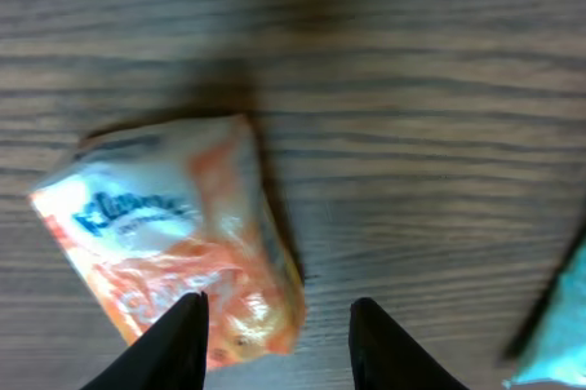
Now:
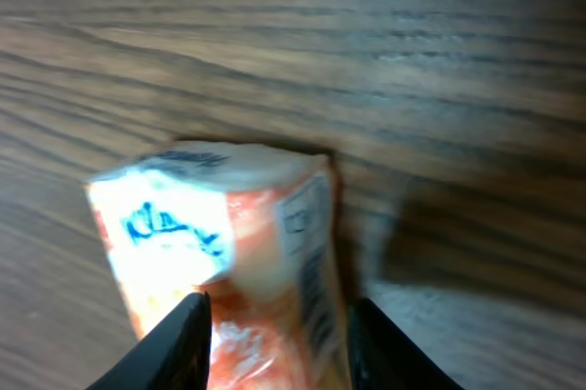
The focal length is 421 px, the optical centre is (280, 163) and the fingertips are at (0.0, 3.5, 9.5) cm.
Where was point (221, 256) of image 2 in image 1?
[186, 213]
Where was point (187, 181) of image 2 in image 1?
[139, 160]
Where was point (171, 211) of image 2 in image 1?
[126, 192]
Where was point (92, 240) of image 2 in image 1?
[3, 270]
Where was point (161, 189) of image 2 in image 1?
[111, 176]
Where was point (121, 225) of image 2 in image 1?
[76, 221]
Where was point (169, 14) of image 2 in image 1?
[59, 19]
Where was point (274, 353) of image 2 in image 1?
[244, 279]
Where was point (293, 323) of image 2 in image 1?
[259, 249]
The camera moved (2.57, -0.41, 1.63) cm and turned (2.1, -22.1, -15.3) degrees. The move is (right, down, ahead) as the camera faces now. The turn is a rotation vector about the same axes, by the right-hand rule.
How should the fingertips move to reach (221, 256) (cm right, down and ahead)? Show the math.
In image 1: (186, 213)
Lens distortion: small
With the camera's turn undone = (186, 213) rotated by (-2.1, 22.1, 15.3) degrees = (337, 223)
Shift in x = 337 − 221 = 116 px
Pixels from centre = 337 − 280 = 57 px
Depth = (focal length × move right − pixels from centre × move ahead) / shift = (421 × 2.57 − 57 × 1.63) / 116 = (1081.97 − 92.91) / 116 = 989.06 / 116 = 8.5 cm
Right of the camera = (x − centre x) × depth / focal length = (221 − 280) × 8.5 / 421 = -1.2 cm
Down from the camera = (y − centre y) × depth / focal length = (256 − 163) × 8.5 / 421 = 1.9 cm
From the fingertips = (right, down, depth) − fingertips = (-1.2, 1.9, 8.5) − (0.0, 3.5, 9.5) = (-1.2, -1.6, -1.0) cm
Would closing now pinch that exact spot? no
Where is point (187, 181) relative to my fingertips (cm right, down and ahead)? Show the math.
In image 1: (139, 160)
Lens distortion: small
With the camera's turn undone = (139, 160) rotated by (-2.1, 22.1, 15.3) degrees = (308, 161)
Shift in x = 308 − 187 = 121 px
Pixels from centre = 308 − 280 = 28 px
Depth = (focal length × move right − pixels from centre × move ahead) / shift = (421 × 2.57 − 28 × 1.63) / 121 = (1081.97 − 45.64) / 121 = 1036.33 / 121 = 8.6 cm
Right of the camera = (x − centre x) × depth / focal length = (187 − 280) × 8.6 / 421 = -1.9 cm
Down from the camera = (y − centre y) × depth / focal length = (181 − 163) × 8.6 / 421 = 0.4 cm
From the fingertips = (right, down, depth) − fingertips = (-1.9, 0.4, 8.6) − (0.0, 3.5, 9.5) = (-1.9, -3.1, -0.9) cm
Would closing now pinch that exact spot? no
